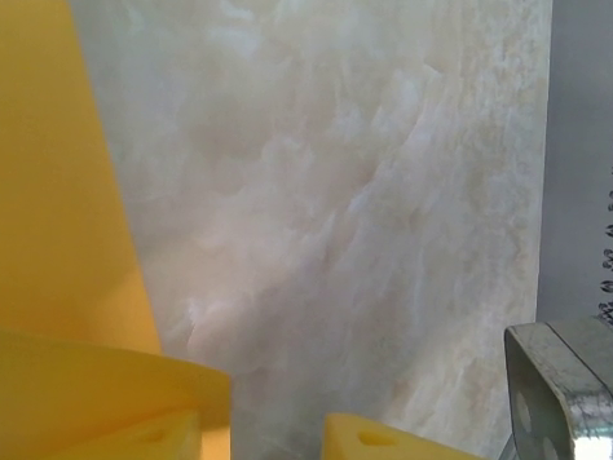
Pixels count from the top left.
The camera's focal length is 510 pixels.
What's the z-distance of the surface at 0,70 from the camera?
8.4 cm
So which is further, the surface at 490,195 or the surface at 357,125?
The surface at 490,195
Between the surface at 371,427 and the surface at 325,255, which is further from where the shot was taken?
The surface at 325,255
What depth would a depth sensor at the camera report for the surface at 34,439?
7.7 cm
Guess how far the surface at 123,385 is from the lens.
8.3 cm
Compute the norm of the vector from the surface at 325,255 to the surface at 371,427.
10.3 cm
